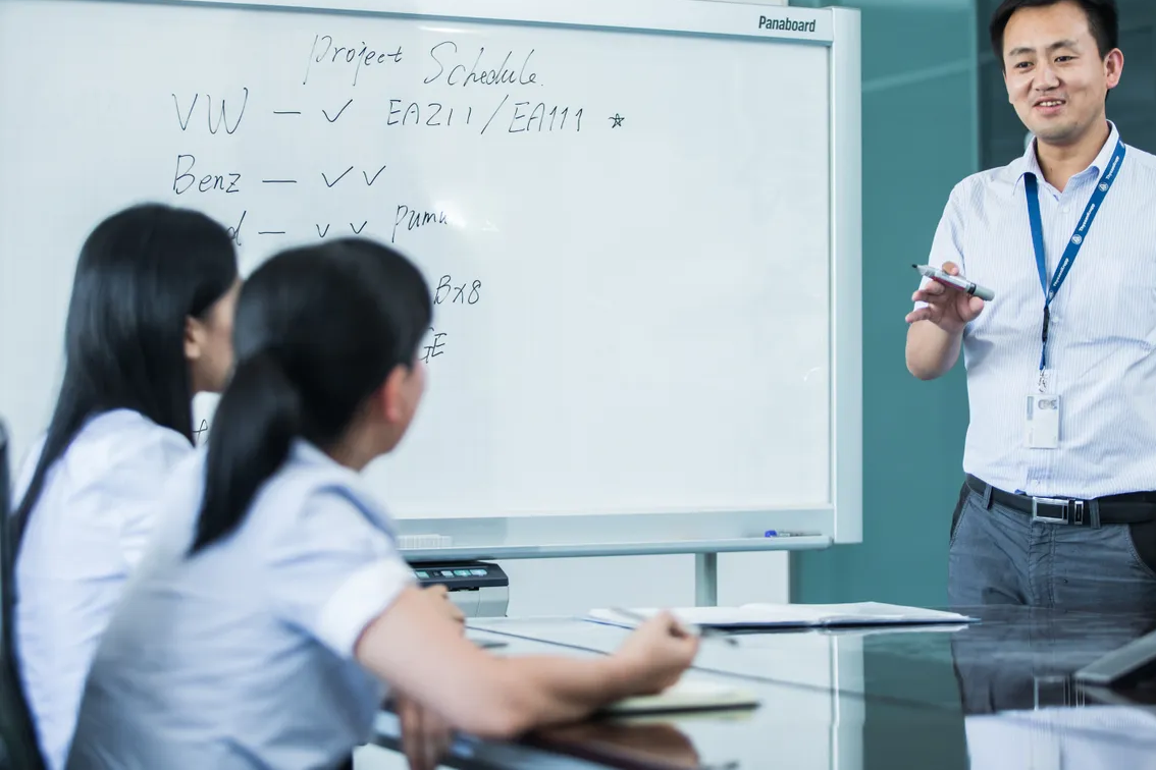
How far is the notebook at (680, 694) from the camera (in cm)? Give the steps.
Opposite edges: (603, 709), (759, 701)
Real size ≈ 14.7 cm
Size in the image = √((759 - 603)² + (709 - 701)²) = 156 px
Focal length ≈ 2900 px
Depth = focal length × real size / size in the image = 2900 × 14.7 / 156 = 273.3 cm
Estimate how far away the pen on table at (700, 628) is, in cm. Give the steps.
Opposite edges: (613, 613), (733, 635)
Real size ≈ 11.6 cm
Size in the image = √((733 - 613)² + (635 - 613)²) = 122 px
Depth = focal length × real size / size in the image = 2900 × 11.6 / 122 = 275.7 cm
